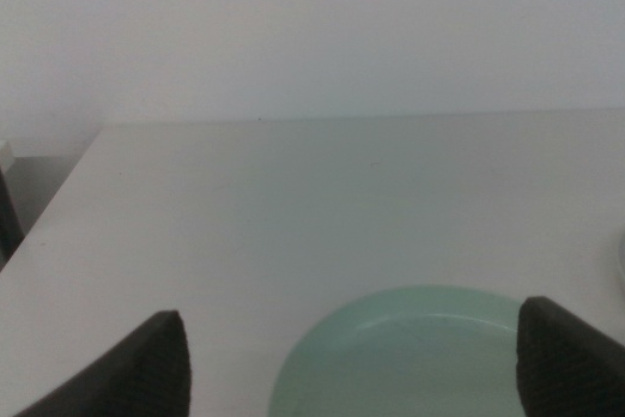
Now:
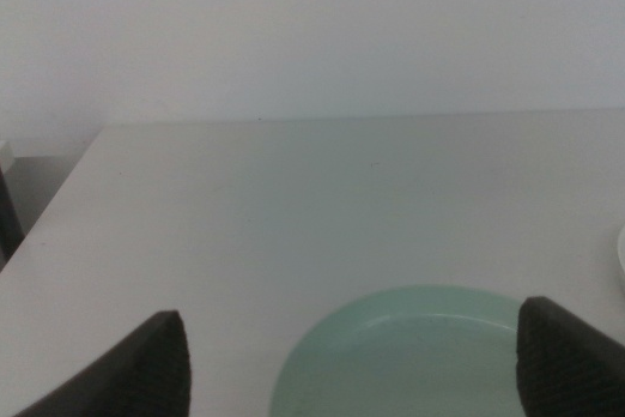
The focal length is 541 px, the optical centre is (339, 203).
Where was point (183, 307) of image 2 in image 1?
[183, 307]
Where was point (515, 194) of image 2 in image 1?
[515, 195]
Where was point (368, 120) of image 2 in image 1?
[368, 121]
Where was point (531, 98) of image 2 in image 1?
[531, 100]
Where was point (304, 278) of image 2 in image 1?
[304, 279]
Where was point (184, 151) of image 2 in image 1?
[185, 152]
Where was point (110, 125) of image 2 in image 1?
[110, 125]
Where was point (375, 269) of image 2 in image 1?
[375, 269]
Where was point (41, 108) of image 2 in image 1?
[41, 108]
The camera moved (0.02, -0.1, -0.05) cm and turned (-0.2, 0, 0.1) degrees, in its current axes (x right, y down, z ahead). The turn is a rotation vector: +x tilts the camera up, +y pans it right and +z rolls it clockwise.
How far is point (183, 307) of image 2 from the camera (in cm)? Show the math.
Same point in image 1: (183, 307)
Lens distortion: small
Without the rotation = (183, 307) rotated by (0.2, 0, -0.1) degrees = (183, 305)
Shift in y = 305 - 307 = -2 px, too small to triangulate
Estimated depth: about 35.5 cm
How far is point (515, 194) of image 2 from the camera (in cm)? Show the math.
Same point in image 1: (515, 195)
Lens distortion: small
Without the rotation = (515, 195) rotated by (0.2, 0, -0.1) degrees = (515, 193)
Shift in y = 193 - 194 = -1 px, too small to triangulate
Estimated depth: about 46.9 cm
